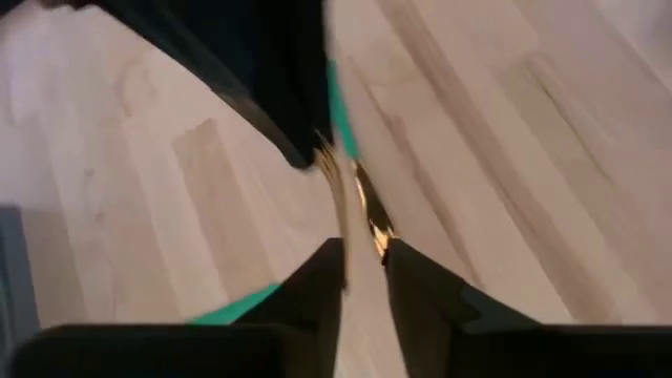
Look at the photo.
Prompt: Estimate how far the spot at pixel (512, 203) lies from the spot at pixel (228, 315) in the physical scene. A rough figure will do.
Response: about 24 cm

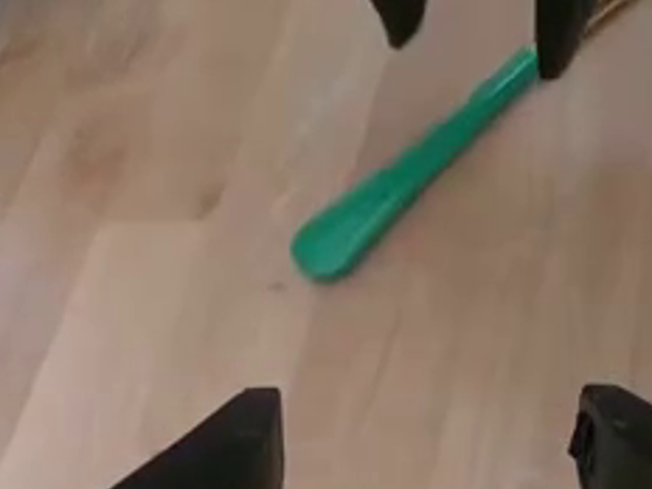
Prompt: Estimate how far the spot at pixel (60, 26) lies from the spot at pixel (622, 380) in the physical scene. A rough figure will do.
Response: about 29 cm

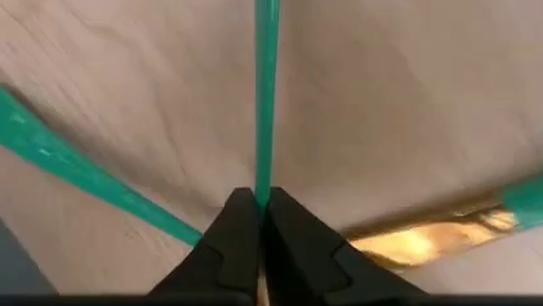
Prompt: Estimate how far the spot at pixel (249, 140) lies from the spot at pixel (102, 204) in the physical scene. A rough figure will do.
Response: about 5 cm

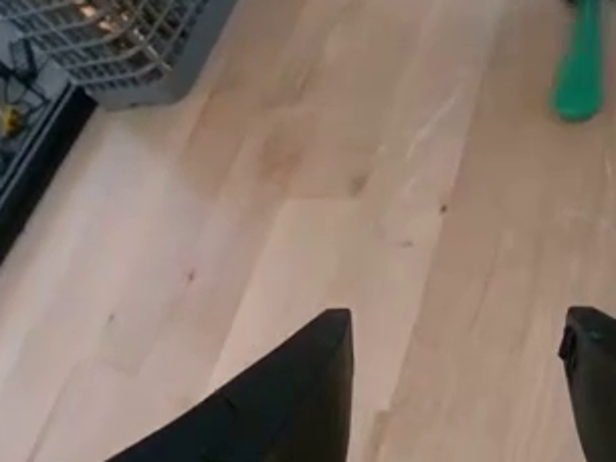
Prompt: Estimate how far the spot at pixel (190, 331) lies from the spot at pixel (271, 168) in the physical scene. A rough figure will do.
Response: about 10 cm

